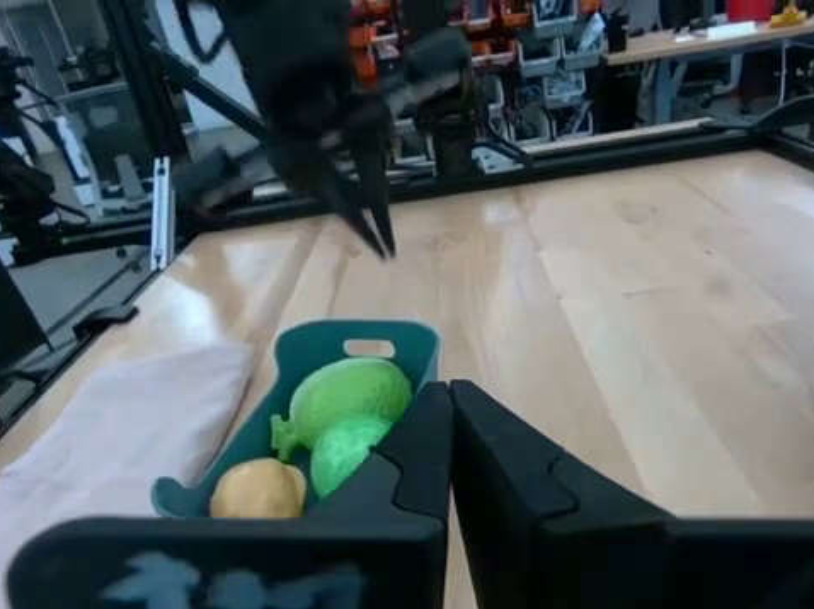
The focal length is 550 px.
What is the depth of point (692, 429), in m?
0.29
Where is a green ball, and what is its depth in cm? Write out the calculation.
Pixel: (343, 448)
Opposite edges: (312, 479), (373, 417)
Apparent size = √((373 − 312)² + (479 − 417)²) = 87 px
True size ≈ 4.1 cm
Depth = focal length × true size / apparent size = 550 × 4.1 / 87 = 25.9 cm
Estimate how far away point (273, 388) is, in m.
0.33
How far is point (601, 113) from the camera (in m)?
2.23
